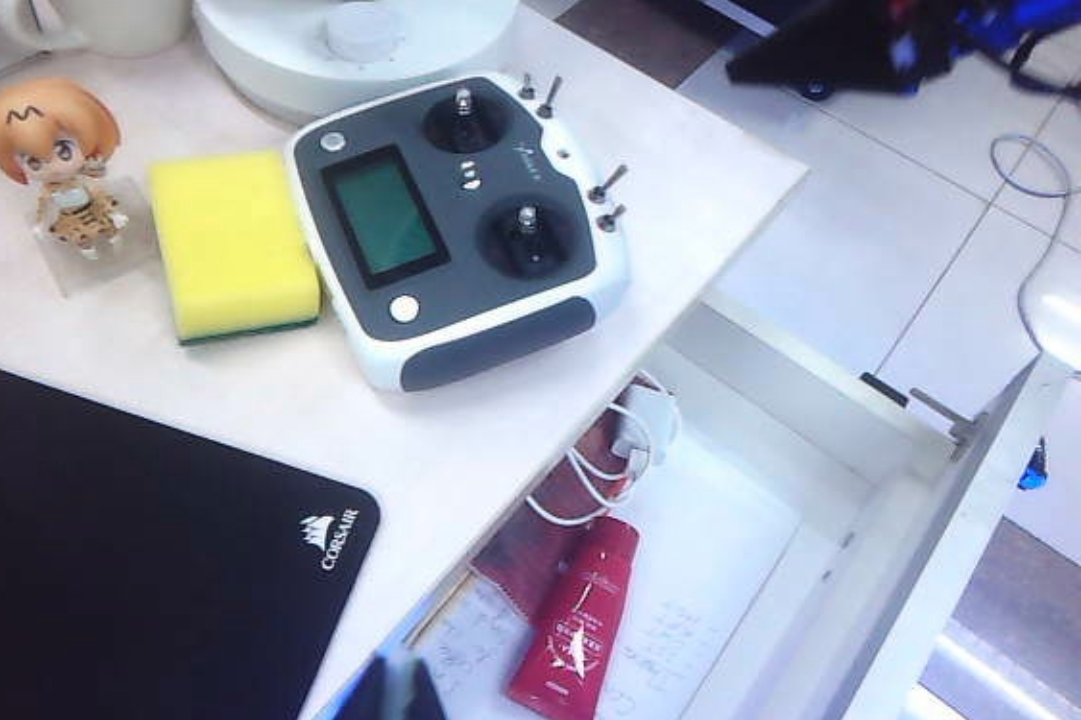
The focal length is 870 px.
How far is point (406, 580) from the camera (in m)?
0.386
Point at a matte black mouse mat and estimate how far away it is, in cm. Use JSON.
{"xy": [66, 575], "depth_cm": 37.2}
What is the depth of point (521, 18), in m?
0.621
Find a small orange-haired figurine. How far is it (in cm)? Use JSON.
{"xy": [60, 171], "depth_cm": 41.5}
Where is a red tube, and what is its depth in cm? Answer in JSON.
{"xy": [576, 624], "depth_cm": 51.8}
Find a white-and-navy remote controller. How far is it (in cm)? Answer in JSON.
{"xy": [463, 229], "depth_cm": 43.5}
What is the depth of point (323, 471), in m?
0.412
